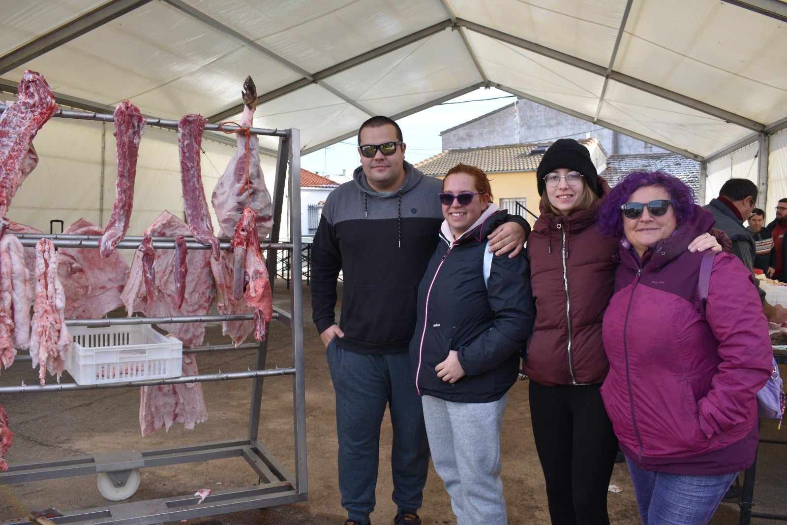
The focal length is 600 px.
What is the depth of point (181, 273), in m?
2.92
